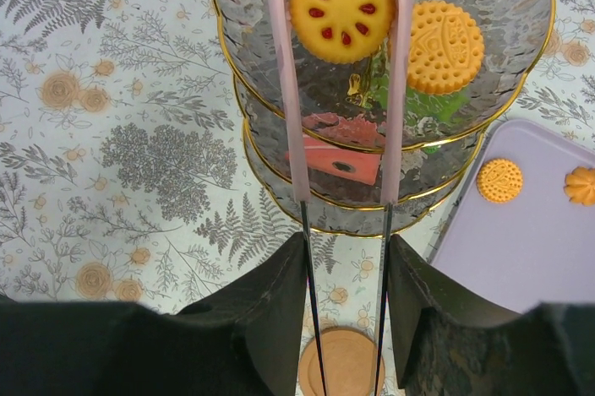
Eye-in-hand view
To bring the lilac tray at (562, 260) to the middle of the view, should the image content be dragged left or right?
left

Suppose a robot drags the lilac tray at (562, 260) a little to the left. Relative to the image, is that toward the centre or away from the centre?
toward the centre

